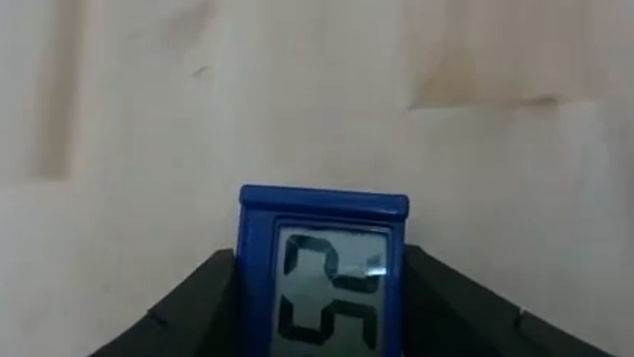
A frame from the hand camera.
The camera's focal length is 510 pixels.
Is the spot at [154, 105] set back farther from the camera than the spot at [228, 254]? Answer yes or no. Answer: Yes
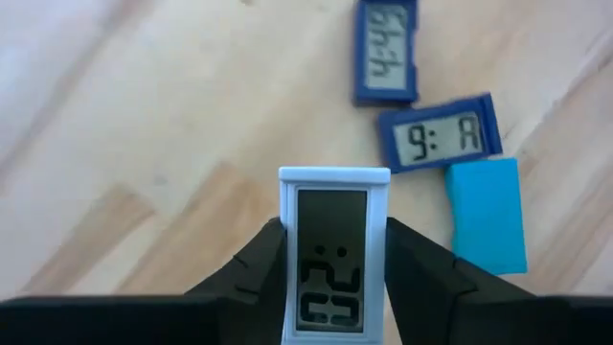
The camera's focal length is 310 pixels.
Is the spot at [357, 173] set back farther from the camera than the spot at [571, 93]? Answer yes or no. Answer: No
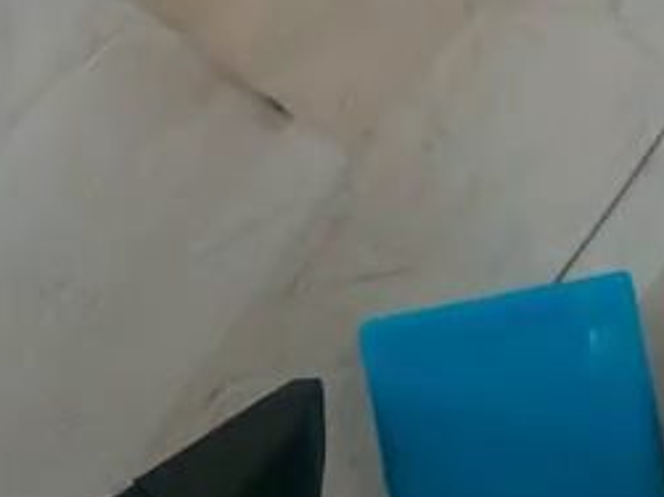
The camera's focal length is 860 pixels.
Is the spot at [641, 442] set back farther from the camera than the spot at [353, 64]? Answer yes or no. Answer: No
